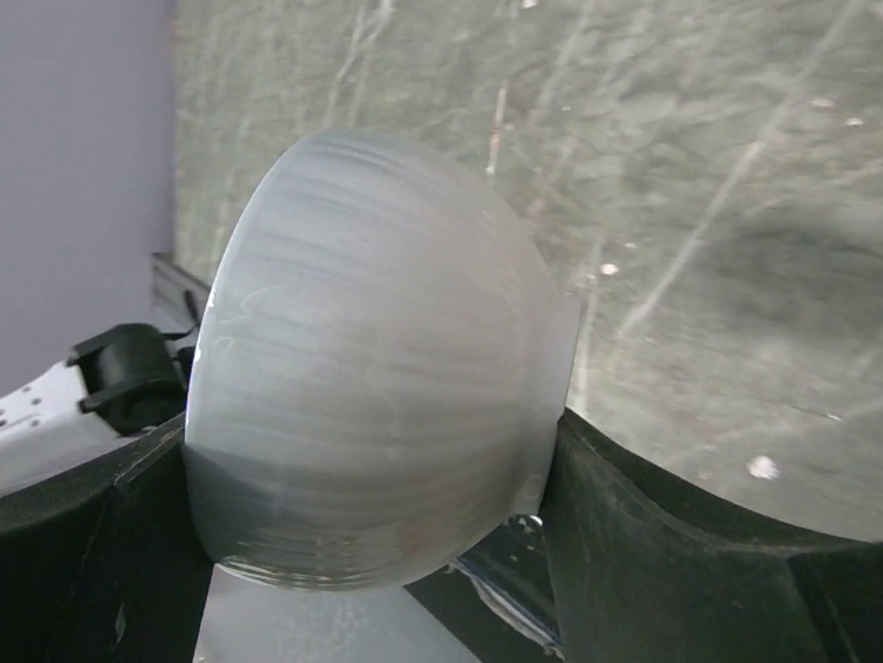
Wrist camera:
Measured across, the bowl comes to 71 millimetres.
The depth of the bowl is 104 millimetres.
